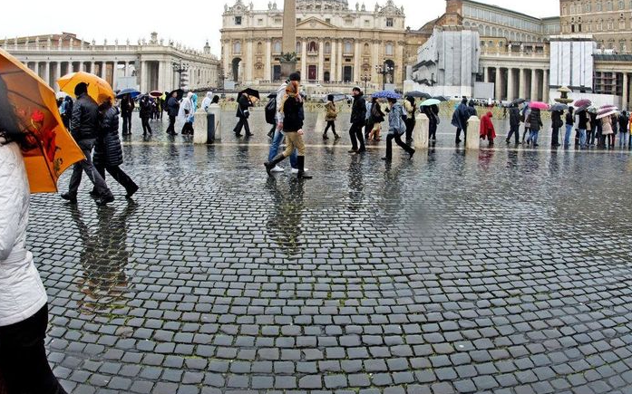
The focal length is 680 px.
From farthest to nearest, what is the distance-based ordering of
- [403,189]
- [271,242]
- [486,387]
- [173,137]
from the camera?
[173,137] → [403,189] → [271,242] → [486,387]

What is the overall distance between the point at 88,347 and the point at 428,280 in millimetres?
2871

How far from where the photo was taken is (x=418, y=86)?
73729mm

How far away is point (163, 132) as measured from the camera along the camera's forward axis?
2405cm

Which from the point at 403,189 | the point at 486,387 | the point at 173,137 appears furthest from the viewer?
the point at 173,137

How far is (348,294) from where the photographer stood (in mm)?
5355

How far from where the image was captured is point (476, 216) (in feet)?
29.0

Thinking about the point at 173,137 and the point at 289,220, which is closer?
the point at 289,220

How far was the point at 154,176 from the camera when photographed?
12.0m

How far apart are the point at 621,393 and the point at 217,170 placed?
9789 millimetres

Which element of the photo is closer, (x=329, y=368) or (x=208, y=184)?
(x=329, y=368)

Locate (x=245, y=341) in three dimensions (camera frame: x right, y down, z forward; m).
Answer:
(-0.46, 0.94, 4.39)

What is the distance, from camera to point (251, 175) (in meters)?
12.2

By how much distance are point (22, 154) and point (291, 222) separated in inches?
210

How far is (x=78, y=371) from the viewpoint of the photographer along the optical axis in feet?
12.9

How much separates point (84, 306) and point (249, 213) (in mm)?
3702

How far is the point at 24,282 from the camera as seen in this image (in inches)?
109

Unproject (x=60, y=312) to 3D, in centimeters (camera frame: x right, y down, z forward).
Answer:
(-186, 84, 483)

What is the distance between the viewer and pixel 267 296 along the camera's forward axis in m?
5.25

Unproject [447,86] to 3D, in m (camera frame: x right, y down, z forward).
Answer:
(14.20, -11.99, 74.27)

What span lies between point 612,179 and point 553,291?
28.3ft

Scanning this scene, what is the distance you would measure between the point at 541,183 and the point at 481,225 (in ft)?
15.8

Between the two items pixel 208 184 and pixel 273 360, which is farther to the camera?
pixel 208 184
